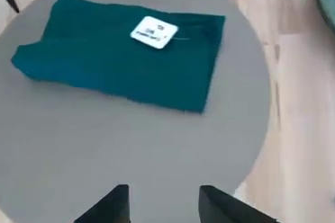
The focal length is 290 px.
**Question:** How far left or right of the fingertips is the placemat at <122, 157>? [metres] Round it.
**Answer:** Close to 0.03 metres left.

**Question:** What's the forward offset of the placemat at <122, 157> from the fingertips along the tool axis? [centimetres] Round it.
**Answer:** It's 22 centimetres.

